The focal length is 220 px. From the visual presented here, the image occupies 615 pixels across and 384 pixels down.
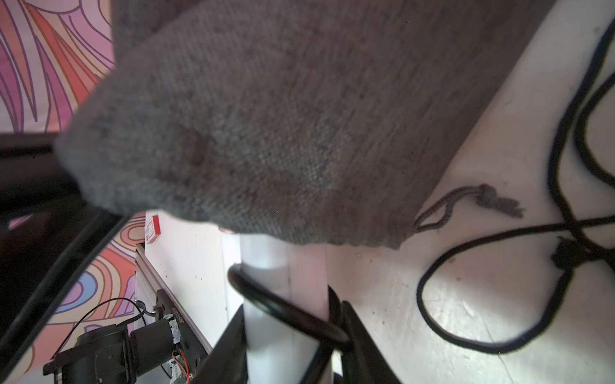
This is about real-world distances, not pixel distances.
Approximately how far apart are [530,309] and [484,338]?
0.086 ft

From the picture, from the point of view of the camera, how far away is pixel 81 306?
1.676ft

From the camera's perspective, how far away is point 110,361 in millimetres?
301

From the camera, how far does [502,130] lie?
10.8 cm

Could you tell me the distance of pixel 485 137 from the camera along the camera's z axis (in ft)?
0.37

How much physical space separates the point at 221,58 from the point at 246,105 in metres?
0.01

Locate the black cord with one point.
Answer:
(285, 309)

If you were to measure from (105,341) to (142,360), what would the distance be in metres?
0.06

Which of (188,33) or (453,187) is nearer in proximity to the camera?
(188,33)

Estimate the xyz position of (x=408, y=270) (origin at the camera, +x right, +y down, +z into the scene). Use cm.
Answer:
(7.2, 4.7, 13.8)

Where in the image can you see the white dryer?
(280,276)

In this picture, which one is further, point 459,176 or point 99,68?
point 99,68

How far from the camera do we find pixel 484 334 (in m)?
0.11

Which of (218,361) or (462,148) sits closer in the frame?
(218,361)

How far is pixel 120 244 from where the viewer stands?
0.54 m

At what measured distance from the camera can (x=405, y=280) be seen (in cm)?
13.9

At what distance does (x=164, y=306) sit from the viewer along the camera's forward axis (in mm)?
409

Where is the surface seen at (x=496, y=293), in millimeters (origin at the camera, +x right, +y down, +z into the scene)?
(103, 49, 110)

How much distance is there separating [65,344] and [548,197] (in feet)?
2.77
